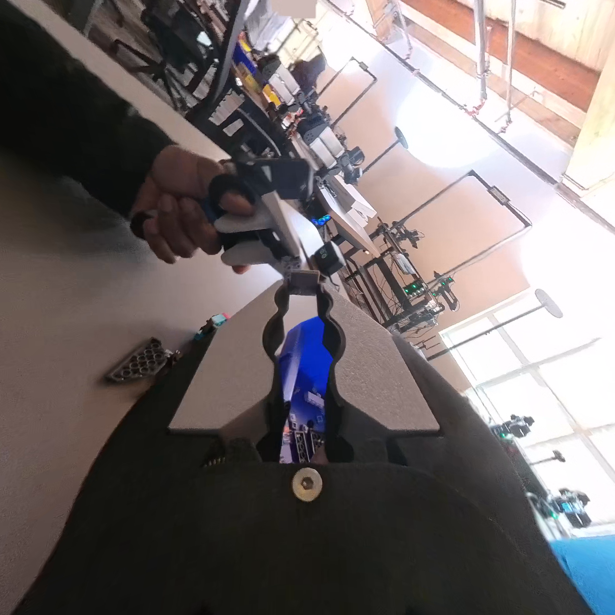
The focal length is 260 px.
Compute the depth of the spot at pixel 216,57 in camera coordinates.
255.2cm
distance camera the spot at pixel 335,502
4.8cm
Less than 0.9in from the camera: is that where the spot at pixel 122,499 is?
no
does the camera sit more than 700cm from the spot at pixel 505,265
no
